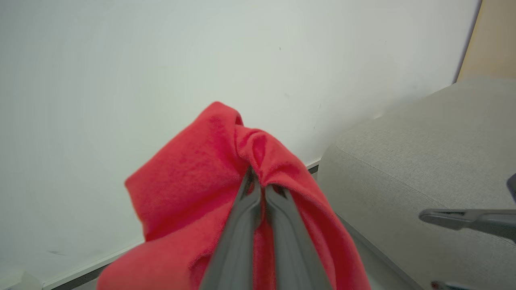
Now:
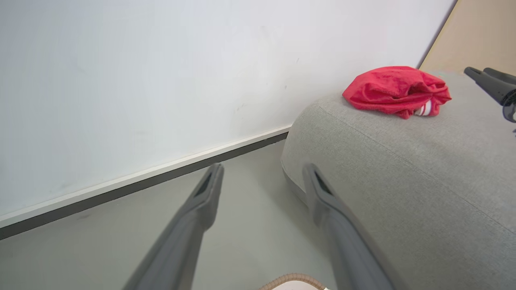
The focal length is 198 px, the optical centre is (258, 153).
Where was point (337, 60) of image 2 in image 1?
[356, 95]
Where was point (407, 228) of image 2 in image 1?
[415, 238]
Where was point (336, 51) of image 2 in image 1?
[352, 90]
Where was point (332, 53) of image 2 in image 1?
[349, 92]
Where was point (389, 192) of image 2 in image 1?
[395, 210]
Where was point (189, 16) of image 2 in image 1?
[234, 104]
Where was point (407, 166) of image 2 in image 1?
[405, 188]
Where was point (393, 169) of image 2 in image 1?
[395, 191]
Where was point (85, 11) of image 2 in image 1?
[178, 118]
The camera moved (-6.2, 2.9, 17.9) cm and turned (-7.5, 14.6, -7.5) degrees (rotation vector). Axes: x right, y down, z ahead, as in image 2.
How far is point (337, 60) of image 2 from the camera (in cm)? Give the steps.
Same point in image 1: (356, 95)
Lens distortion: small
With the camera's turn undone = (356, 95) rotated by (7.5, -14.6, 7.5) degrees = (310, 82)
Shift in x = 310 - 337 = -27 px
Pixels from centre = 310 - 258 = 52 px
Depth = (focal length × move right - pixels from centre × move ahead) / shift = (198 × (-6.2) - 52 × 17.9) / (-27) = (-1227.6 - 930.8) / (-27) = -2158.4 / (-27) = 79.9 cm
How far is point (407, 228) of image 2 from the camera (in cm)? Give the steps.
Same point in image 1: (415, 238)
Lens distortion: too large to triangulate
Estimated depth ≈ 34.8 cm
